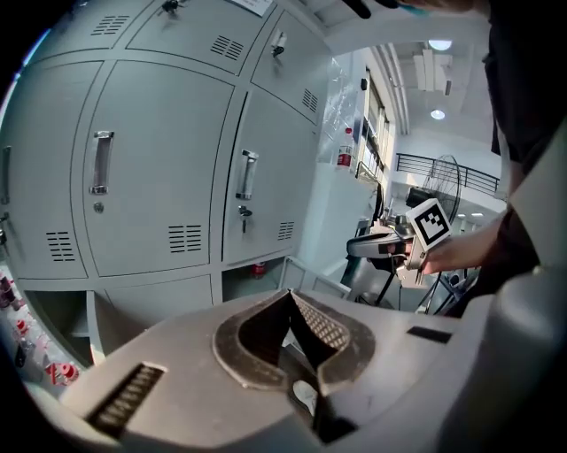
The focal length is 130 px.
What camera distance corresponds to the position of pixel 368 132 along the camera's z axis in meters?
2.478

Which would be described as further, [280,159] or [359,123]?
[359,123]

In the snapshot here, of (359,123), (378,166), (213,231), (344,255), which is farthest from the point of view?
(378,166)

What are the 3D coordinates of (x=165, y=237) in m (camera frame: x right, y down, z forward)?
(-0.244, 0.024, 0.216)

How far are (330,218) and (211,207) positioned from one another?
0.429 metres

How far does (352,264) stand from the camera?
1.586 m

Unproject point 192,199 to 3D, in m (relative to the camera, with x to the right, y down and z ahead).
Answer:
(-0.190, -0.053, 0.237)

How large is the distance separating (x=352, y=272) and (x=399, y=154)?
5.788 m

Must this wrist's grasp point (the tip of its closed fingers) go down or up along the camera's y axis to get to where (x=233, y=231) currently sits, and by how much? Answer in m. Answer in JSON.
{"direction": "up", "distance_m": 0.040}

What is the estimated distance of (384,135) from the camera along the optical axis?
11.456 feet

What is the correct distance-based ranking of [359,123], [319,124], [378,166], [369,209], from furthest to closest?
[378,166] → [369,209] → [359,123] → [319,124]

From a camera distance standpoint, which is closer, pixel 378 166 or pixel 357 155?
pixel 357 155

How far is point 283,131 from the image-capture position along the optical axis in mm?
321

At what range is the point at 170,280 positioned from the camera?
239mm

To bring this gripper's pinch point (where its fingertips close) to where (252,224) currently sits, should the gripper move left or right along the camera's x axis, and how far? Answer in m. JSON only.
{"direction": "left", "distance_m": 0.096}

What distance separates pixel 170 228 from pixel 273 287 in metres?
0.523

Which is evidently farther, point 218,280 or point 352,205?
point 352,205

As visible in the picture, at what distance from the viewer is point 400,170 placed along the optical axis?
427.7 cm

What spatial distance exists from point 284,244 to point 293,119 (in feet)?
1.326

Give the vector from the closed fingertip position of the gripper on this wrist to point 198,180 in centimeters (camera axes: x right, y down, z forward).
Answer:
(-18.4, -14.4, 12.4)

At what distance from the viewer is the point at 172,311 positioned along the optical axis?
250 millimetres

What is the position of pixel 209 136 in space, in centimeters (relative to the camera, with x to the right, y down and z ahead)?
(-15.4, -17.9, 21.7)

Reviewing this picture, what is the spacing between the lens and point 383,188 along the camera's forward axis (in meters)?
2.118

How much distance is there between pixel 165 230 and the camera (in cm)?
21.3

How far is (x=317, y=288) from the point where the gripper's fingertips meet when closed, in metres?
0.364

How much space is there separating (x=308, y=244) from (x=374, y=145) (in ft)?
12.947

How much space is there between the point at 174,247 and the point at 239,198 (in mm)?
181
